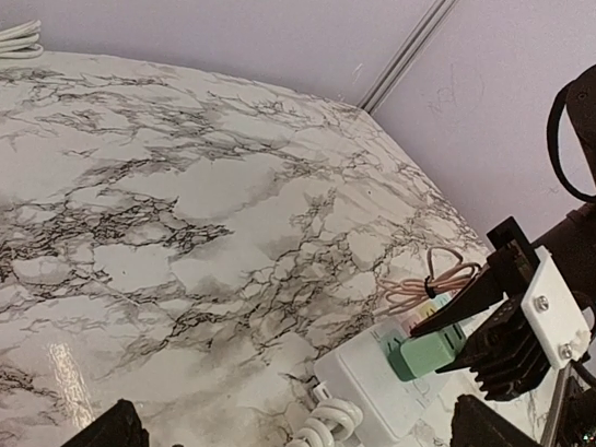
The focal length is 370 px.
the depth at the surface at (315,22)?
Approx. 59.8 centimetres
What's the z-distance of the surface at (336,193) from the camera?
Approx. 47.3 centimetres
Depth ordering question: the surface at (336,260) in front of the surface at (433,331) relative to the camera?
Nope
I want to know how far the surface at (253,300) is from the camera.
Approx. 28.1 centimetres
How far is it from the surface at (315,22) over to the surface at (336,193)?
Approx. 34.7 centimetres
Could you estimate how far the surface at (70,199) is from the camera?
Approx. 24.7 centimetres
